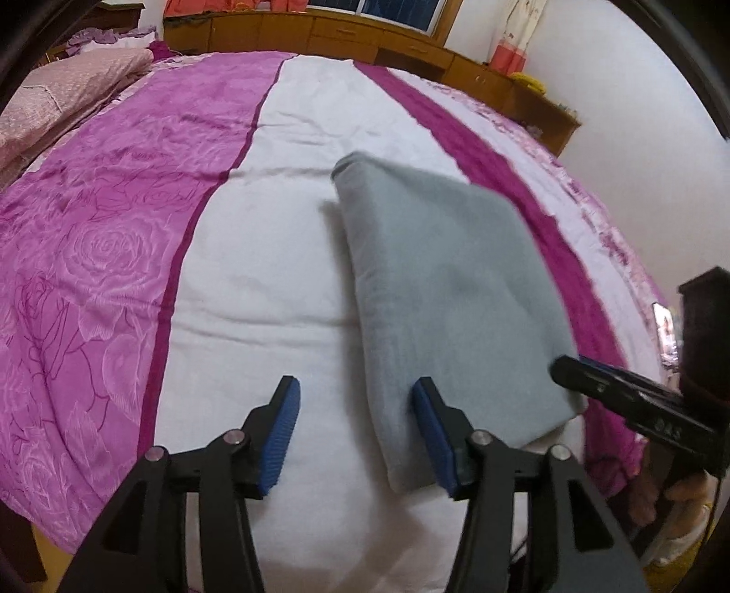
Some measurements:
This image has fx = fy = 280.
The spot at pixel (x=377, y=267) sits 141mm from the camera.
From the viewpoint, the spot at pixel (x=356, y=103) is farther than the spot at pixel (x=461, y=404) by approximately 299mm.
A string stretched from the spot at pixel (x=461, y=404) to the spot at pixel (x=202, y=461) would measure 110mm.
